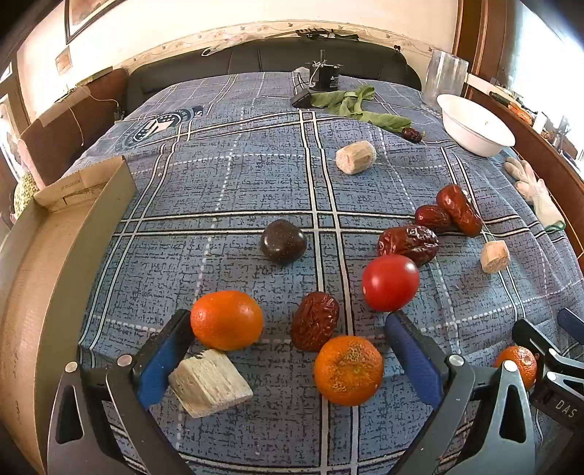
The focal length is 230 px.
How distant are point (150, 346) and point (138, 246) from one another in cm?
9.9

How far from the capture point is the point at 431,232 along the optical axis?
0.409ft

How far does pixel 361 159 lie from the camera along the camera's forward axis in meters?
0.17

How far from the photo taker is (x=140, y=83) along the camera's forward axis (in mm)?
920

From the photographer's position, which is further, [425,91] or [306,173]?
[425,91]

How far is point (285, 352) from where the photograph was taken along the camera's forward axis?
0.10 meters

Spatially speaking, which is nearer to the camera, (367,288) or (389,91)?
(367,288)

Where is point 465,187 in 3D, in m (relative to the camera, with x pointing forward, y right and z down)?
(0.173, 0.179, -0.060)

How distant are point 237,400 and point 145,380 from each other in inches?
1.48

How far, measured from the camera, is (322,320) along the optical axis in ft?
0.32

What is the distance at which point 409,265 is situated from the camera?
101 mm

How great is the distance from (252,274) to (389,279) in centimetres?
7.5

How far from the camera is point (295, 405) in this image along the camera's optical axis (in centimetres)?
8.6

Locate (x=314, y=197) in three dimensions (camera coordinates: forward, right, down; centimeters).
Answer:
(16.5, 1.8, -3.6)

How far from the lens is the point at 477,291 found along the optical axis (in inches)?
4.56

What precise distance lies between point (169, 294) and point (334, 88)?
17.04 inches

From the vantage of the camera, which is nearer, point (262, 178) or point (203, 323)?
point (203, 323)

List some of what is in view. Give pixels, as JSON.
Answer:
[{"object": "cardboard box", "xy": [54, 255]}]
